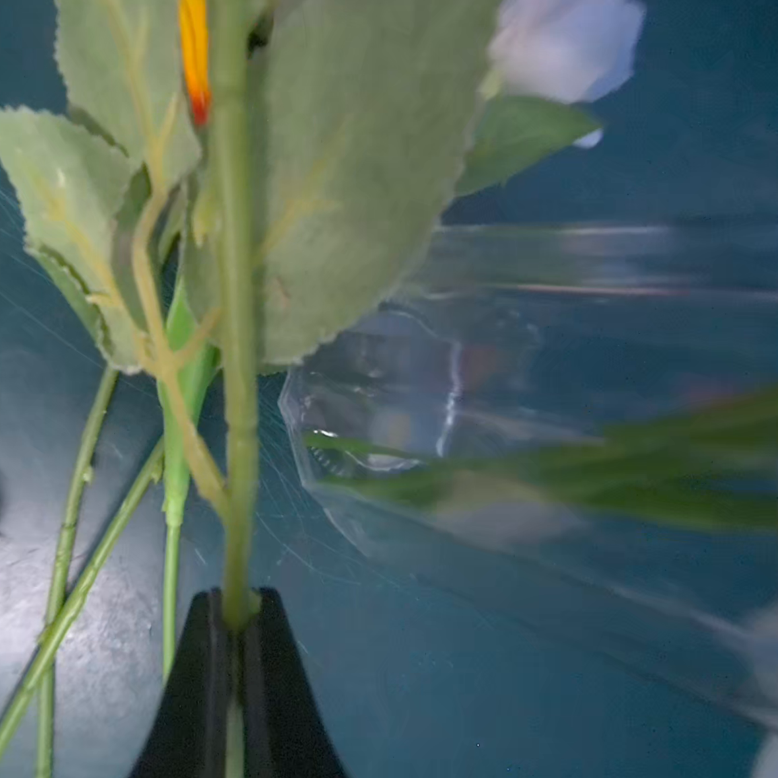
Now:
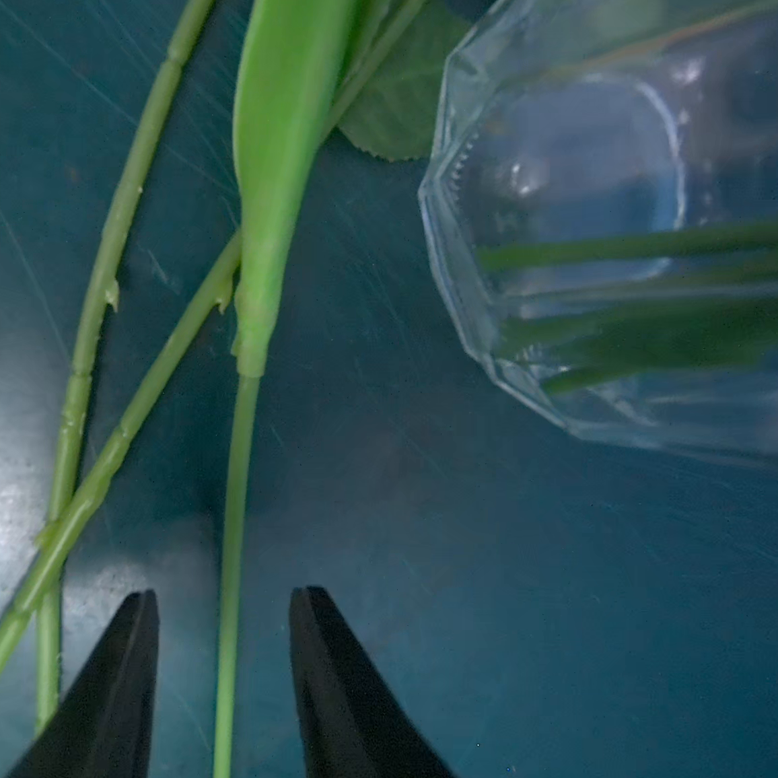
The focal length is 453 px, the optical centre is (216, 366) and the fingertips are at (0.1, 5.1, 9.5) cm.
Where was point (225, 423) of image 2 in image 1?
[161, 556]
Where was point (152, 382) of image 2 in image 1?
[113, 529]
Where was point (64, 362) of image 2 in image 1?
[58, 519]
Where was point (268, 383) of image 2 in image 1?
[188, 527]
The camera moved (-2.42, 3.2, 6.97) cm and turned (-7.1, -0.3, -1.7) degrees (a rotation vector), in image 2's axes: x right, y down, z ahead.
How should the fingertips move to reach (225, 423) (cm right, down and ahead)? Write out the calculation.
Same point in image 1: (161, 556)
Lens distortion: small, but non-square pixels can throw off triangulation
Estimated depth: about 12.2 cm
Right of the camera = (x - centre x) * depth / focal length = (225 - 216) * 12.2 / 453 = 0.2 cm
Down from the camera = (y - centre y) * depth / focal length = (423 - 366) * 12.2 / 453 = 1.5 cm
From the fingertips = (right, down, depth) - fingertips = (0.2, 1.5, 12.2) - (0.1, 5.1, 9.5) = (0.1, -3.6, 2.7) cm
Would closing now pinch that exact spot? no
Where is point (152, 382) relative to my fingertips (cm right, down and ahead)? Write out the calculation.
Same point in image 1: (113, 529)
Lens distortion: small, but non-square pixels can throw off triangulation
Estimated depth: about 11.4 cm
Right of the camera = (x - centre x) * depth / focal length = (152 - 216) * 11.4 / 453 = -1.6 cm
Down from the camera = (y - centre y) * depth / focal length = (382 - 366) * 11.4 / 453 = 0.4 cm
From the fingertips = (right, down, depth) - fingertips = (-1.6, 0.4, 11.4) - (0.1, 5.1, 9.5) = (-1.7, -4.7, 1.9) cm
Would closing now pinch that exact spot? no
